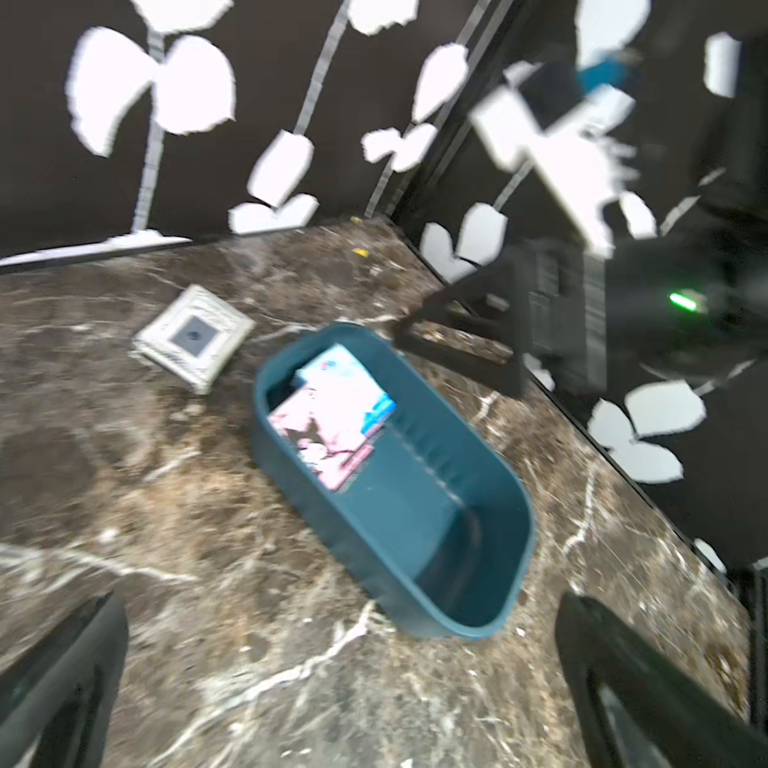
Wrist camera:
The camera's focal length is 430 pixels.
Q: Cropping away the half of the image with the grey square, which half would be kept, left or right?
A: right
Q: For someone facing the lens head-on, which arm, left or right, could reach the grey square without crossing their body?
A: right
